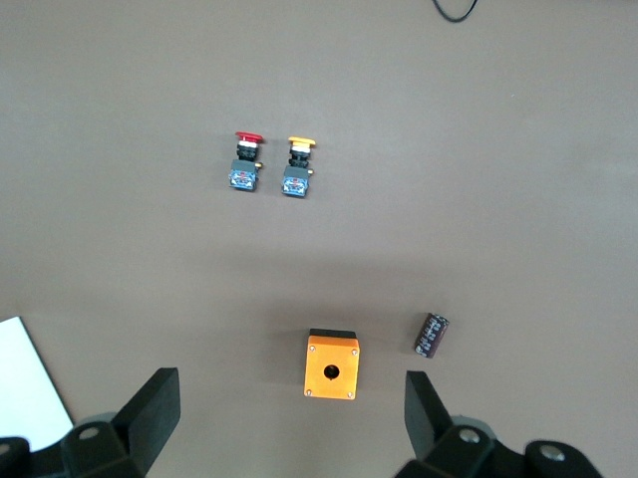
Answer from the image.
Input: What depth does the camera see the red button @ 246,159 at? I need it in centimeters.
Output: 54.5 cm
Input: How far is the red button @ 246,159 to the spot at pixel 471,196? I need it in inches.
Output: 12.9 in
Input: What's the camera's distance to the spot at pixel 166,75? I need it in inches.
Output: 21.4 in
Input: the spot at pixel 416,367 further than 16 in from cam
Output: Yes
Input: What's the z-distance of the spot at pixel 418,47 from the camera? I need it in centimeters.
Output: 53.6 cm
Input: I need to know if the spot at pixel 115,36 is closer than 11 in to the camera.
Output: No
